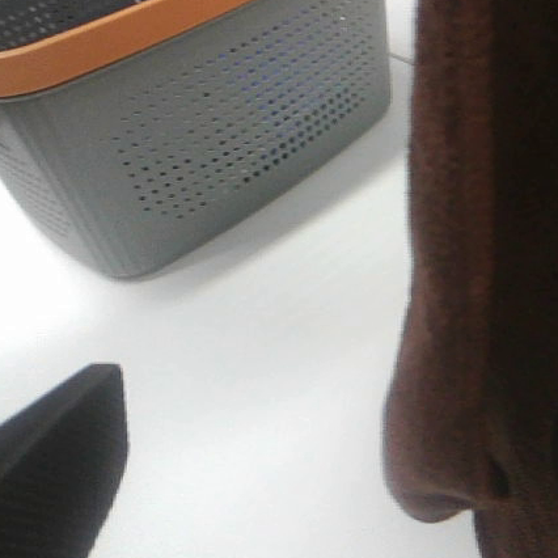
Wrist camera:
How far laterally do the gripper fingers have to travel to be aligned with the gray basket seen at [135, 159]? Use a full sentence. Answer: I need to move sideways to line up with the gray basket seen at [135, 159], and the move is 11.1 cm to the left.
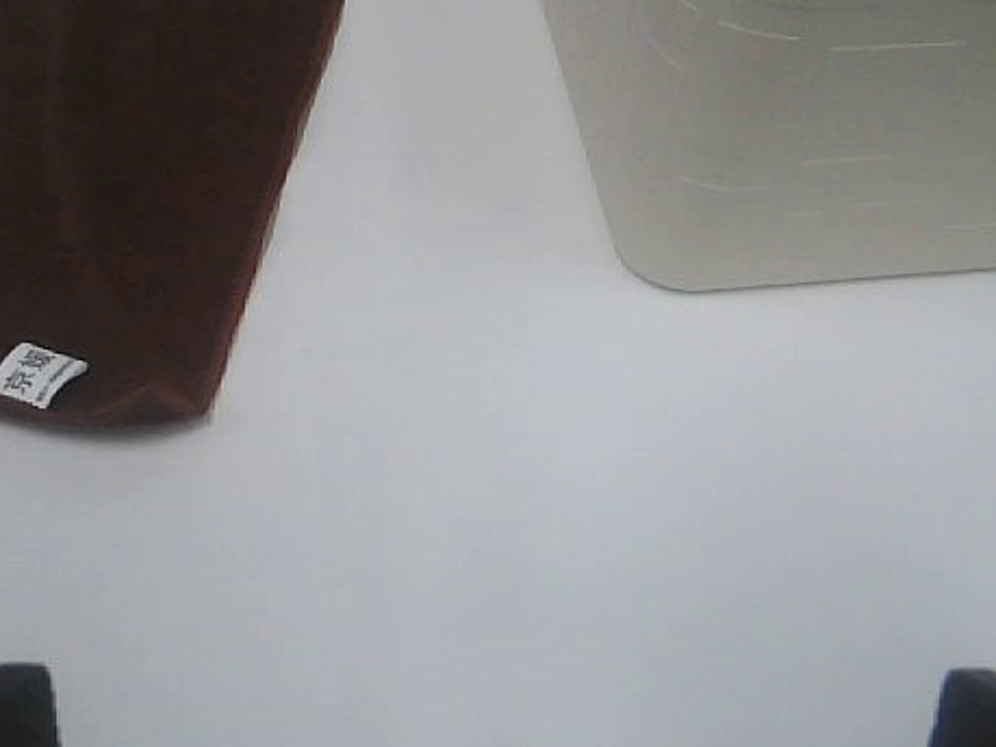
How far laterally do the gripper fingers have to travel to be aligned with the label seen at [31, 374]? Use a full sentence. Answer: I need to move sideways to line up with the label seen at [31, 374], and the move is 17.1 cm to the left.
